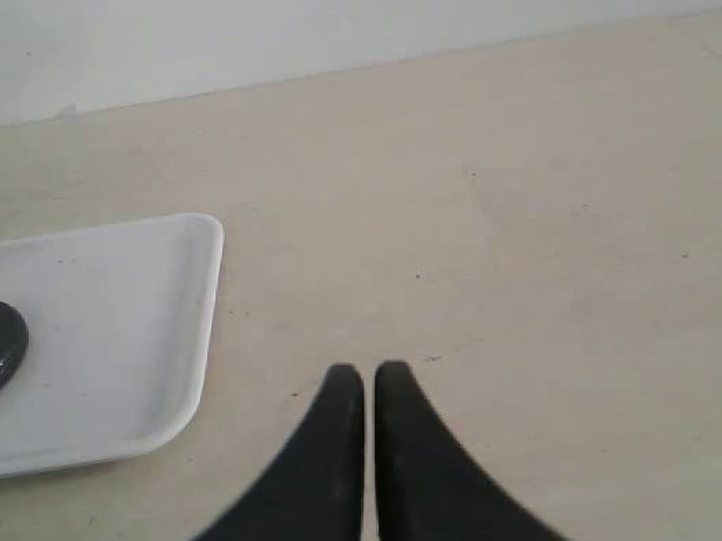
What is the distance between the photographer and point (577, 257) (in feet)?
1.291

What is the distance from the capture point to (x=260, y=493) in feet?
0.260

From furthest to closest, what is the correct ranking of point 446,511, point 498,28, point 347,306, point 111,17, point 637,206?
1. point 498,28
2. point 111,17
3. point 637,206
4. point 347,306
5. point 446,511

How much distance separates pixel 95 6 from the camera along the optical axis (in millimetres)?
577

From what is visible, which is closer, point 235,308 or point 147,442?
point 147,442

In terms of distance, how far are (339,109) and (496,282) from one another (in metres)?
0.262

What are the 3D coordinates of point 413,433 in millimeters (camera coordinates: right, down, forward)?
(7, 22, 92)

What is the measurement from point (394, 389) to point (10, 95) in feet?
2.094

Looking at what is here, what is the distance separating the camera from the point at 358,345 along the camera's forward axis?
0.365 meters

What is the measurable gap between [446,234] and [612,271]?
0.332 ft

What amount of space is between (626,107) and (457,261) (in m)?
0.220

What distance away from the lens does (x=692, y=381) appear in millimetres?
319

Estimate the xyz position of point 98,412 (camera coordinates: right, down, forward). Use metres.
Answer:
(-0.134, 0.072, 0.354)

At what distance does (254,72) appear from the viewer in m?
0.632

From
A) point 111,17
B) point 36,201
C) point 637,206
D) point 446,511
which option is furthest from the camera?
point 111,17

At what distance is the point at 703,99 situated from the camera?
51.1 centimetres

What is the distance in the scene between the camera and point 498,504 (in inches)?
3.00

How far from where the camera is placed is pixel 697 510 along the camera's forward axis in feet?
0.895

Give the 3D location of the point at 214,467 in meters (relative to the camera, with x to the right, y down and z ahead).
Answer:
(-0.067, 0.090, 0.319)

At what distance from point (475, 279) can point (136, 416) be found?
0.644 ft

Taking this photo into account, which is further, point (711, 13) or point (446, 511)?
point (711, 13)

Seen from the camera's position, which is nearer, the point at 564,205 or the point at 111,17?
the point at 564,205

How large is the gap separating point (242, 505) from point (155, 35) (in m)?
0.598
